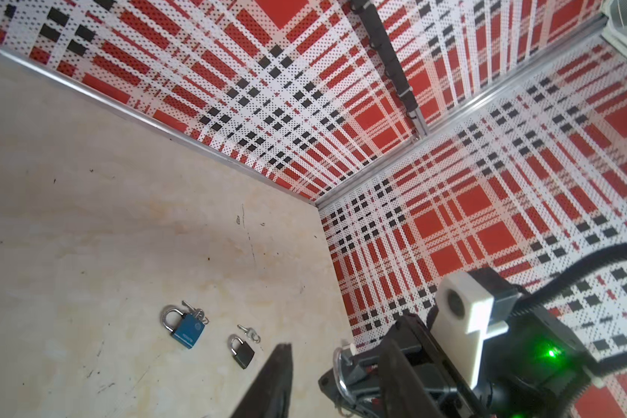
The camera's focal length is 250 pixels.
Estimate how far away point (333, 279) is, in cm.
82.2
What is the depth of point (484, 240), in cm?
70.3
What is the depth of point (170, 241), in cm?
43.9
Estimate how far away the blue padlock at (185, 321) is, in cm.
36.3
